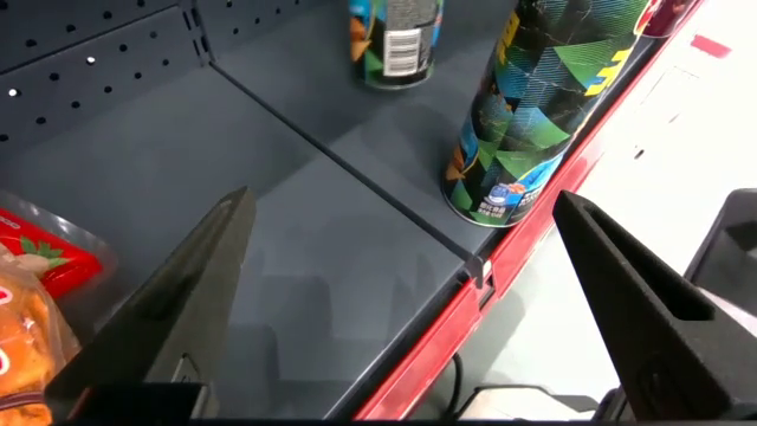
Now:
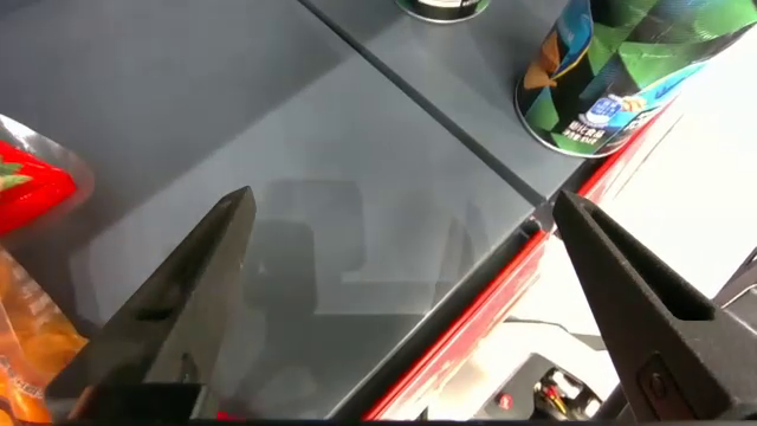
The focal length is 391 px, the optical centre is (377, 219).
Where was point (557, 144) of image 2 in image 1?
[475, 219]
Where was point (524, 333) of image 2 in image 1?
[507, 398]
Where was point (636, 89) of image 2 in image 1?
[515, 179]
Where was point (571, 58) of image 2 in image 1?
[470, 160]
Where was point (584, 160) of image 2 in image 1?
[494, 230]
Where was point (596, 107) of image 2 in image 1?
[493, 191]
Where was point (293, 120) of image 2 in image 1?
[274, 208]
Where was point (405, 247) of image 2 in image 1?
[362, 302]
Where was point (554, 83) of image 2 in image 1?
[463, 176]
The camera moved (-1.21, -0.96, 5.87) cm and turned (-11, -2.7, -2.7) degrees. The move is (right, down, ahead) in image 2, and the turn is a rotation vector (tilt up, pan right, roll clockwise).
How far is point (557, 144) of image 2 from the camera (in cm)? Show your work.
Same point in image 1: (475, 219)
Lens distortion: small
Corrected for the turn = (475, 219) rotated by (11, 2.7, 2.7) degrees = (498, 148)
Shift in x = 498 − 557 = -59 px
Pixels from centre = 498 − 377 = 121 px
Depth = (focal length × move right − pixels from centre × move ahead) ÷ shift = (391 × (-1.21) − 121 × 5.87) ÷ (-59) = (-473.11 − 710.27) ÷ (-59) = -1183.38 ÷ (-59) = 20.1 cm
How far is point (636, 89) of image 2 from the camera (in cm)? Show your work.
Same point in image 1: (515, 179)
Lens distortion: small
Corrected for the turn = (515, 179) rotated by (11, 2.7, 2.7) degrees = (546, 107)
Shift in x = 546 − 636 = -90 px
Pixels from centre = 546 − 377 = 169 px
Depth = (focal length × move right − pixels from centre × move ahead) ÷ shift = (391 × (-1.21) − 169 × 5.87) ÷ (-90) = (-473.11 − 992.03) ÷ (-90) = -1465.14 ÷ (-90) = 16.3 cm
